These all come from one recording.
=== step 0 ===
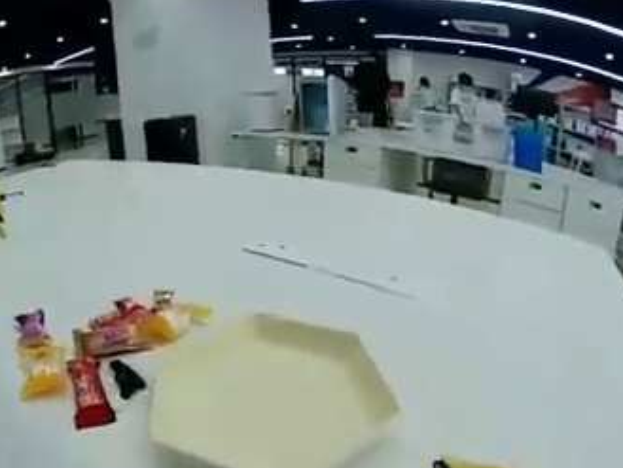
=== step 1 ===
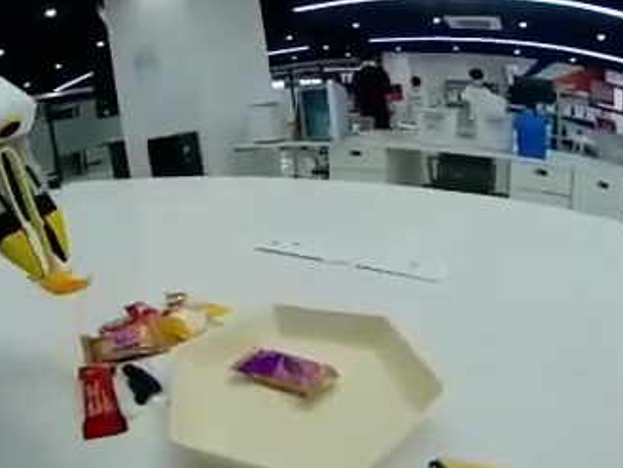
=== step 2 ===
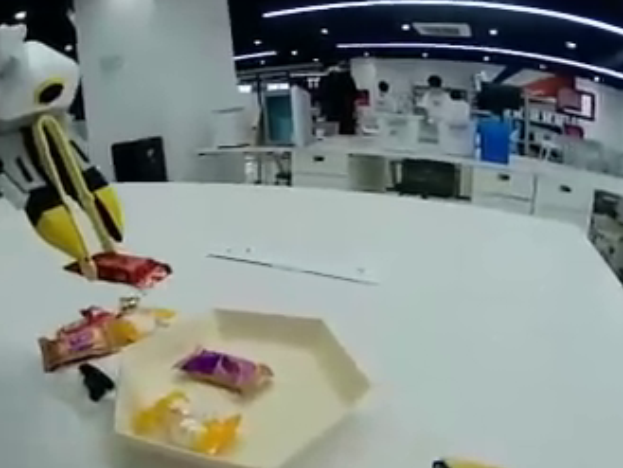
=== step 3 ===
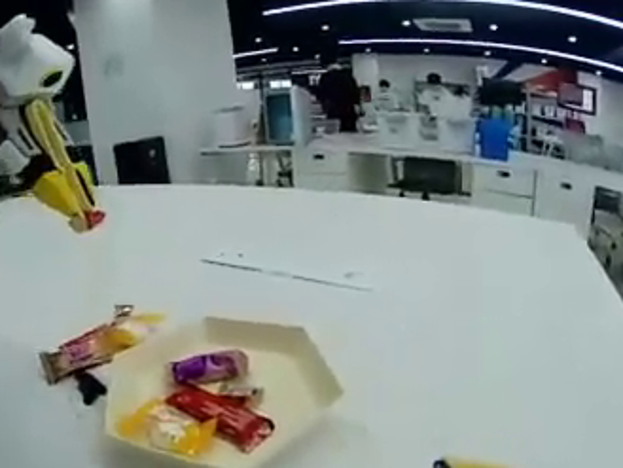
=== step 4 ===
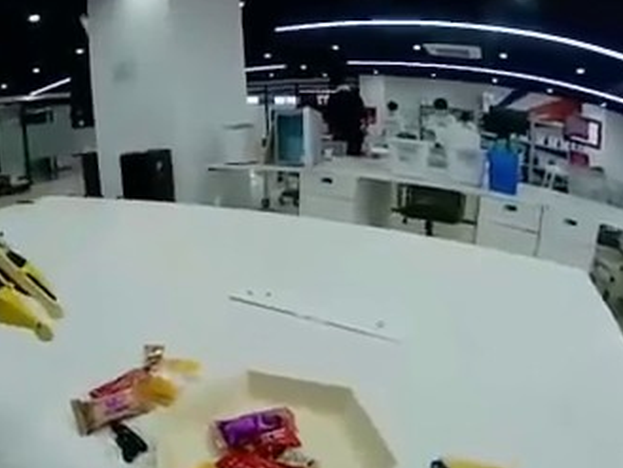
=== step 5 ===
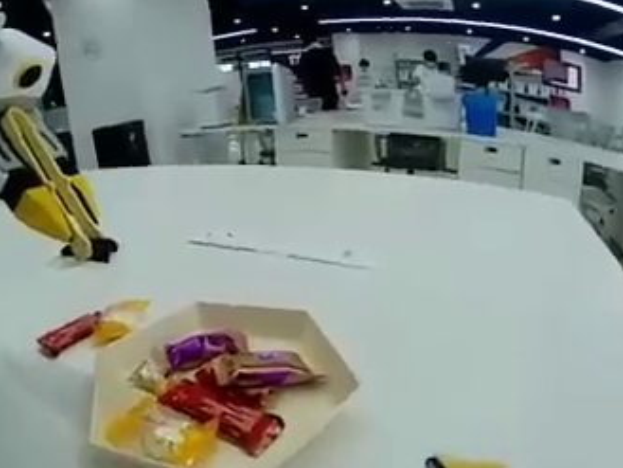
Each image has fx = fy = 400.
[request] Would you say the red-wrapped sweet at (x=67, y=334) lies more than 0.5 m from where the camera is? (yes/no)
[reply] no
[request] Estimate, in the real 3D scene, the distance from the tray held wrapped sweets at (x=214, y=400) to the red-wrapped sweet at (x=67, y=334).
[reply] Roughly 0.21 m in a straight line.
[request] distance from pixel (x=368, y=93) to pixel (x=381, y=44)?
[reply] Around 4.77 m, point to point.
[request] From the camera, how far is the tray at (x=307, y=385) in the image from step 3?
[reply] 0.35 m from the camera.
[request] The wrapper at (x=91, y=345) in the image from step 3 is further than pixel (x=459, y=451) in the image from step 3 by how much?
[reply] The gap is 0.10 m.
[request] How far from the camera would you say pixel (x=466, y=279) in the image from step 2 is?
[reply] Roughly 0.58 m from the viewpoint.
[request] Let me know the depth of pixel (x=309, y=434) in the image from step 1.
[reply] It's about 0.26 m away.
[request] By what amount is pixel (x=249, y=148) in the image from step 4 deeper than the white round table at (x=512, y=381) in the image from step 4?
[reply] Around 2.44 m, I think.
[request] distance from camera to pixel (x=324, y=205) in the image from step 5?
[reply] It's 0.81 m away.
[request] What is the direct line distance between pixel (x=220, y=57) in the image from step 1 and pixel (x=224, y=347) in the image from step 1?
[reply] Estimated: 3.19 m.
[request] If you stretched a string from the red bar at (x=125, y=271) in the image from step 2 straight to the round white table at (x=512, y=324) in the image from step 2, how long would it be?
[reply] Looks like 0.44 m.
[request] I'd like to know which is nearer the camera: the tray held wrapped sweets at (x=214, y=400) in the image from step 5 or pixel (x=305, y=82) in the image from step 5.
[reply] The nearer one is the tray held wrapped sweets at (x=214, y=400) in the image from step 5.
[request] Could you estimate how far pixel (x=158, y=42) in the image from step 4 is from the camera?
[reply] Its depth is about 2.78 m.
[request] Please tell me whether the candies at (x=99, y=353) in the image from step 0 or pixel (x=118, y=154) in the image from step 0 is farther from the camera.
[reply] Farther: pixel (x=118, y=154) in the image from step 0
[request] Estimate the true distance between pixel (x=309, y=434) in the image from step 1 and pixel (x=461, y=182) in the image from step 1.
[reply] 3.29 m or so.
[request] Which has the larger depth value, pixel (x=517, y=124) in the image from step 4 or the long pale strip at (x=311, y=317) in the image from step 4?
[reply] My answer is pixel (x=517, y=124) in the image from step 4.
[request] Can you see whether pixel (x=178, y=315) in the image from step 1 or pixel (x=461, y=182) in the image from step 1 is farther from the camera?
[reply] I'd go with pixel (x=461, y=182) in the image from step 1.
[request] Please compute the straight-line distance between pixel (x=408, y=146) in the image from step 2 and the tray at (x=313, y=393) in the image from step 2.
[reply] Somewhere around 2.28 m.
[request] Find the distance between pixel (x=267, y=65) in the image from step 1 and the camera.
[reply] I'd say 3.60 m.
